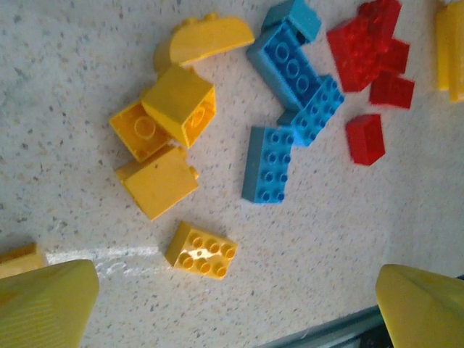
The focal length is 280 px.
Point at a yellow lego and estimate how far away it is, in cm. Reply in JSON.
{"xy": [197, 251], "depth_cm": 21.1}
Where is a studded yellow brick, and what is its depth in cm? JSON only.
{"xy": [197, 40], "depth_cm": 16.9}
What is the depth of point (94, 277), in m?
0.093
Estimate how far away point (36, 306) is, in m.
0.067
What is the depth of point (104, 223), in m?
0.191
